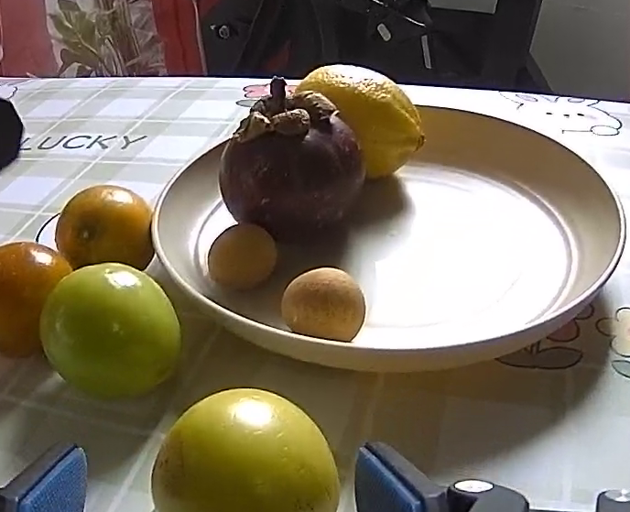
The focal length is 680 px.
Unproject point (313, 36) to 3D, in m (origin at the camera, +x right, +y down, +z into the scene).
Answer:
(0.005, -0.396, 1.195)

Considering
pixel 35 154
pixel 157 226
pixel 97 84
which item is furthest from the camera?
pixel 97 84

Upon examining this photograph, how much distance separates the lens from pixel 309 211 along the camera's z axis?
0.872 feet

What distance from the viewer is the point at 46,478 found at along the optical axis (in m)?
0.097

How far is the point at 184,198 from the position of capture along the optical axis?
11.69 inches

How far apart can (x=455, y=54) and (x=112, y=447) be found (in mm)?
964

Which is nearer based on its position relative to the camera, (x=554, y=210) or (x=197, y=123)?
(x=554, y=210)

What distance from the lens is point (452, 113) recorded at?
34.6 centimetres

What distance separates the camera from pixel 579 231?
0.277 metres

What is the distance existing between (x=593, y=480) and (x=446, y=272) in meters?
0.107

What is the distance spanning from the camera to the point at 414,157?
1.141 ft

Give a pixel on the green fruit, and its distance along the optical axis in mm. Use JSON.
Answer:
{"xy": [110, 331], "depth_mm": 205}

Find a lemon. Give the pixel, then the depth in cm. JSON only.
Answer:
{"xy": [374, 123], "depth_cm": 30.4}

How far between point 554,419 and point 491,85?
89.5cm

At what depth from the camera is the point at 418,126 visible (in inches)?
12.34

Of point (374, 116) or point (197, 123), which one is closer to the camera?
point (374, 116)

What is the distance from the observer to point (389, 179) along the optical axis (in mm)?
332

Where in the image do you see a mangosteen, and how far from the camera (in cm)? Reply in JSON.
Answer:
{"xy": [291, 178], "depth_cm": 26.0}

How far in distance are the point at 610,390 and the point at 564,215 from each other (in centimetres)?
9.8

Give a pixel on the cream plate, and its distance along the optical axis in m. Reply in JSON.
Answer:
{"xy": [479, 251], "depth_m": 0.279}

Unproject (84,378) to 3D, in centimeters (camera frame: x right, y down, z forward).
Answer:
(-7.4, 3.9, 20.9)
